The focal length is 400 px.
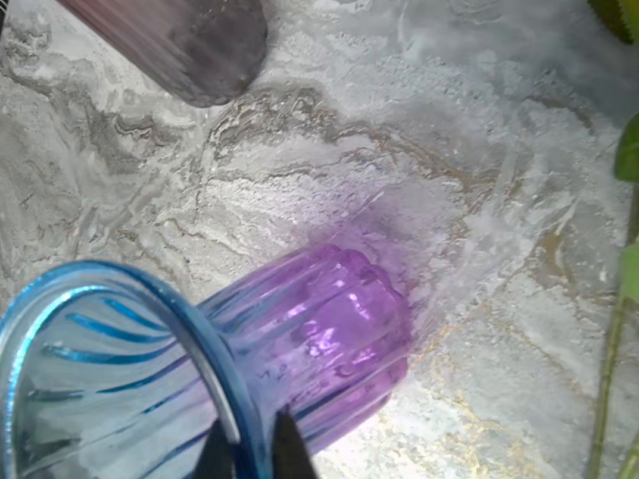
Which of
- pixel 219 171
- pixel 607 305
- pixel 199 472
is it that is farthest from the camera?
pixel 219 171

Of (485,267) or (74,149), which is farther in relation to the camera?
(74,149)

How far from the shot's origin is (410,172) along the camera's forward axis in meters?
0.290

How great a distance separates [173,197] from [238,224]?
74 millimetres

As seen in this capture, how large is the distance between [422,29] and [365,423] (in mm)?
262

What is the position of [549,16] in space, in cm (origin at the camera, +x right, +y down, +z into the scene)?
(14.0, -13.1, 26.7)

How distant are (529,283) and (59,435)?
0.258 meters

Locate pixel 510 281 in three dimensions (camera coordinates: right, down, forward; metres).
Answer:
(0.114, 0.023, 0.271)

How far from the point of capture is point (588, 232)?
26.0 centimetres

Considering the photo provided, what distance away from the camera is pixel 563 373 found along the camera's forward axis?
26.2cm

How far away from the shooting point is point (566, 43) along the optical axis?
0.868ft

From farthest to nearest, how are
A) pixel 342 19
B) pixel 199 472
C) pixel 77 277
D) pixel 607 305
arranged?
pixel 342 19
pixel 607 305
pixel 77 277
pixel 199 472

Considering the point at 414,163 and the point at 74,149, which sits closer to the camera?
the point at 414,163

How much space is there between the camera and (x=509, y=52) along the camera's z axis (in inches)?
10.75

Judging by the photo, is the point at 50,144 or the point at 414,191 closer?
the point at 414,191

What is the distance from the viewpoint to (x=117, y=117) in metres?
0.379

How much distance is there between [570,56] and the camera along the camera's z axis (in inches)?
10.37

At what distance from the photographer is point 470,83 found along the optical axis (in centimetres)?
28.0

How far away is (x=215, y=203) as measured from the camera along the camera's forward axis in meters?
0.340

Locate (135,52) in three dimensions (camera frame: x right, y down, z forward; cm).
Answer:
(-12.8, -12.2, 25.4)

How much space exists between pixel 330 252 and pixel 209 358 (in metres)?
0.217

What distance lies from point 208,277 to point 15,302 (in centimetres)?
23.4

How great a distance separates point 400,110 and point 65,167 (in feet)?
1.166
